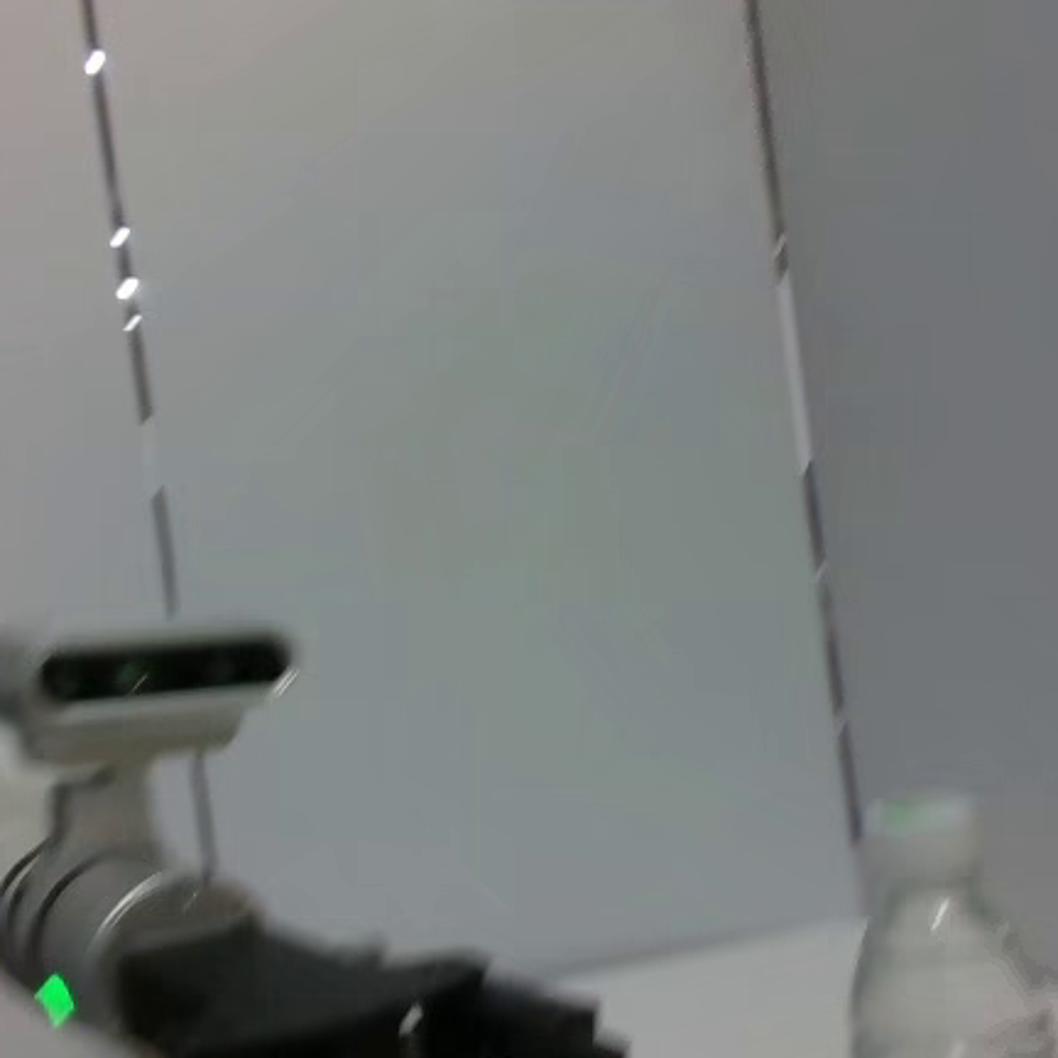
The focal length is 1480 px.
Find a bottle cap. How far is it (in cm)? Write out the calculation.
Location: (919, 838)
Opposite edges: (865, 837), (980, 837)
Span in pixels = 980 - 865 = 115 px
Actual span ≈ 3.3 cm
Distance = focal length · actual span / span in pixels = 1480 · 3.3 / 115 = 42.5 cm
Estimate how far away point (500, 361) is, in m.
0.901
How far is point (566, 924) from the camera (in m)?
0.917
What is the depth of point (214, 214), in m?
0.859
